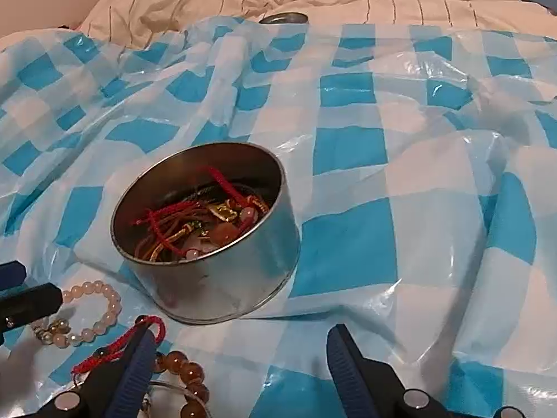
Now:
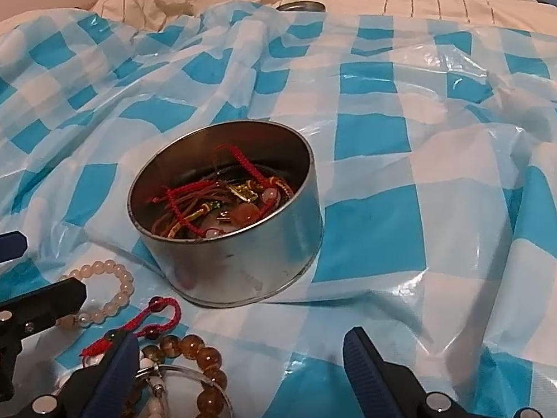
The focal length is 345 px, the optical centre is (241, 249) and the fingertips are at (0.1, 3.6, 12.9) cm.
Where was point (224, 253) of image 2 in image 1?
[201, 274]
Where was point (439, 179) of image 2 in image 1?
[413, 191]
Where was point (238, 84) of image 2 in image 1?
[220, 102]
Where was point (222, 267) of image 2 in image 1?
[201, 286]
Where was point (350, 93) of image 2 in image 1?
[329, 106]
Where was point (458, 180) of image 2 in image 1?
[432, 190]
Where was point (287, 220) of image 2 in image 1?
[262, 238]
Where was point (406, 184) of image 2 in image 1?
[381, 197]
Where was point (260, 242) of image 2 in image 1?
[236, 260]
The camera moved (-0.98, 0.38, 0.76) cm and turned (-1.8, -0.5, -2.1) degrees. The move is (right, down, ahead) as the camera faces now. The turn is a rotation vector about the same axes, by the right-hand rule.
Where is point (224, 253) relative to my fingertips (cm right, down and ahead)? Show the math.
In image 1: (201, 274)
Lens distortion: small
Corrected for the turn = (201, 274) rotated by (1.8, 0.5, 2.1) degrees = (203, 262)
Disparity in x = 203 - 224 = -21 px
Pixels from centre = 203 - 241 = -38 px
Depth = (focal length * move right - pixels from centre * move ahead) / disparity = (345 * (-0.98) - (-38) * 0.76) / (-21) = (-338.1 - (-28.88)) / (-21) = -309.22 / (-21) = 14.7 cm
Right of the camera = (x - centre x) * depth / focal length = (224 - 241) * 14.7 / 345 = -0.7 cm
Down from the camera = (y - centre y) * depth / focal length = (253 - 249) * 14.7 / 345 = 0.2 cm
Offset = (right, down, depth) - fingertips = (-0.7, 0.2, 14.7) - (0.1, 3.6, 12.9) = (-0.8, -3.4, 1.8) cm
If I closed now, would that point be between the fingertips? no
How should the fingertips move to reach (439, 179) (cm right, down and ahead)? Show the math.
In image 1: (413, 191)
Lens distortion: too large to triangulate
Estimated depth ≈ 16.3 cm
Right of the camera ≈ 10.8 cm
Down from the camera ≈ -3.8 cm
Offset = (right, down, depth) - fingertips = (10.8, -3.8, 16.3) - (0.1, 3.6, 12.9) = (10.7, -7.4, 3.4) cm
If I closed now, would that point be between the fingertips? no
